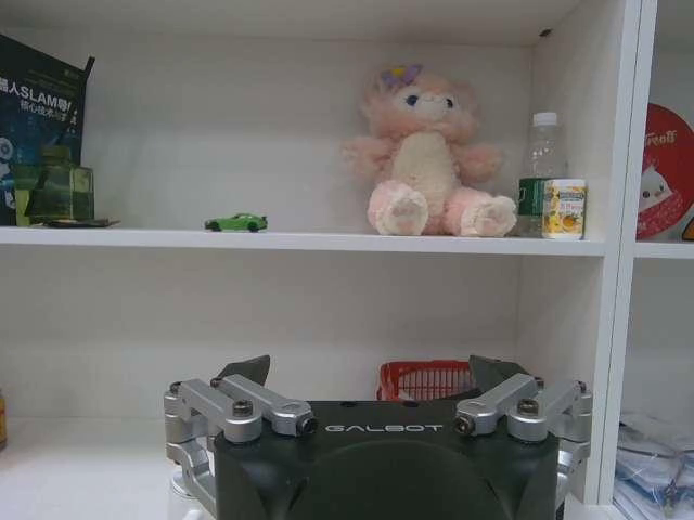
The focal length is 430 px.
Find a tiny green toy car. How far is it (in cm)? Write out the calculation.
Pixel: (235, 222)
Endpoints: (204, 223), (267, 223)
Apparent size = 267 − 204 = 63 px
True size ≈ 8.2 cm
Distance = focal length × true size ÷ apparent size = 430 × 8.2 ÷ 63 = 56.0 cm
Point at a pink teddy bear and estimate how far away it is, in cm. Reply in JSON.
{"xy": [425, 152], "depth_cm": 62.2}
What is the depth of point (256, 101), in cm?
72.2
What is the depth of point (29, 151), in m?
0.623
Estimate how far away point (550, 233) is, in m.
0.569
